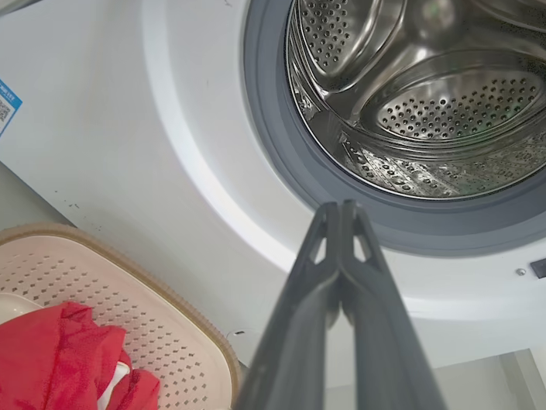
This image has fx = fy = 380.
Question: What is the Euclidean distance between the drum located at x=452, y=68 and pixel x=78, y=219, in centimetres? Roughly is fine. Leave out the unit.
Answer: 61

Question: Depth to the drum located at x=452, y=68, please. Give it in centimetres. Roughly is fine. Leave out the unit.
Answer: 61

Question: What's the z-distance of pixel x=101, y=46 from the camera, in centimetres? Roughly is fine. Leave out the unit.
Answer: 35

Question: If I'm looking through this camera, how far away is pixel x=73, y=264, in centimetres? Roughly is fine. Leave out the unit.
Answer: 43

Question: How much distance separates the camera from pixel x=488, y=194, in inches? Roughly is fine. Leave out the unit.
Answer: 15

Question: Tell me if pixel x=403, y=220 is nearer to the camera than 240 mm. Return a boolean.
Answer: False

